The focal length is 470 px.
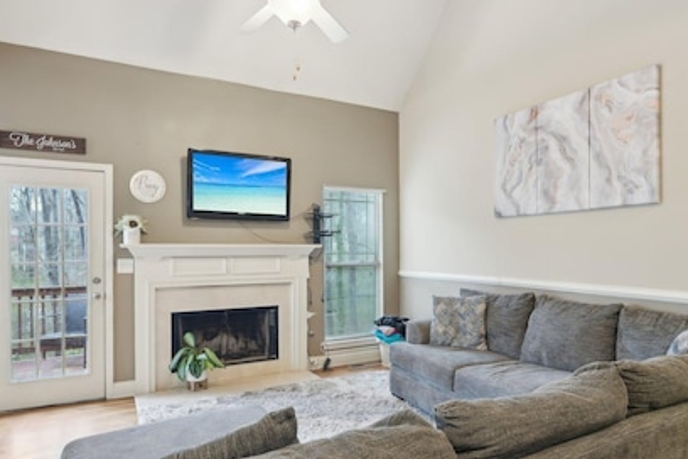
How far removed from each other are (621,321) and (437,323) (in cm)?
141

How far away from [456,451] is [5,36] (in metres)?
4.48

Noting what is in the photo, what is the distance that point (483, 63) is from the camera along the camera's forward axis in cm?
435

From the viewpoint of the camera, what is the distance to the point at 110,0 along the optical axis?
12.8 ft

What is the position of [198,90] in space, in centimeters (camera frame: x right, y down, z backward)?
(-136, -129, -457)

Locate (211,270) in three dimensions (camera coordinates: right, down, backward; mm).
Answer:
(-1229, 396, -4473)

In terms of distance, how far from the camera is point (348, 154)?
17.3ft

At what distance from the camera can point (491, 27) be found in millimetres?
4239

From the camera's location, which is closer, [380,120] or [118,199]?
[118,199]

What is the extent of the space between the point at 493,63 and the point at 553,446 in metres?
3.71

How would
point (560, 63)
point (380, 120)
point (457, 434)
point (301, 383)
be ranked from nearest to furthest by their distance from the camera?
point (457, 434)
point (560, 63)
point (301, 383)
point (380, 120)

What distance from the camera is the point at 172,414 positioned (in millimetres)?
3678

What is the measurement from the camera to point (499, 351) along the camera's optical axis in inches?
142

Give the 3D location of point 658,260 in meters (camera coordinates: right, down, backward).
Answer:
(2.03, 0.20, -2.97)

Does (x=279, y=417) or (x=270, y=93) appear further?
(x=270, y=93)

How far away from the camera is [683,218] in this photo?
2842 mm

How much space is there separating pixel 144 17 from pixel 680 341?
4.38 metres

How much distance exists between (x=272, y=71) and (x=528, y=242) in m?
2.92

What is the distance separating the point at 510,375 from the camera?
2975mm

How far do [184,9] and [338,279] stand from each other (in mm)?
2943

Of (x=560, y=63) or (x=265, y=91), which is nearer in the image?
(x=560, y=63)

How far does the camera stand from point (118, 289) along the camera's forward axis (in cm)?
418

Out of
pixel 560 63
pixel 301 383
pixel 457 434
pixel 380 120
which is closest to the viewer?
pixel 457 434
